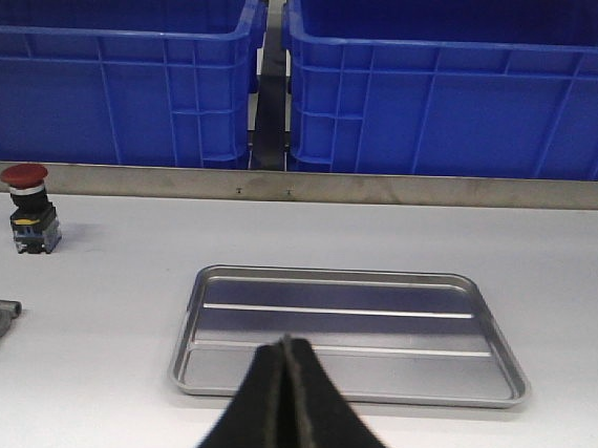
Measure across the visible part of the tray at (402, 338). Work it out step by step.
Real size ≈ 23.8 cm
Opposite edges: (183, 328), (506, 342)
Size in pixels = √((506 - 183)² + (342 - 328)²) = 323 px
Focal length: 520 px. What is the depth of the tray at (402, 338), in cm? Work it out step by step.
Distance from the camera = focal length · real size / size in pixels = 520 · 23.8 / 323 = 38.3 cm
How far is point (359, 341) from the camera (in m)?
0.39
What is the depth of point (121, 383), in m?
0.34
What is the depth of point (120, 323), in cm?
40.0
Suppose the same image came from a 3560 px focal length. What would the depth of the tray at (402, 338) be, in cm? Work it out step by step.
Distance from the camera = focal length · real size / size in pixels = 3560 · 23.8 / 323 = 262.3 cm
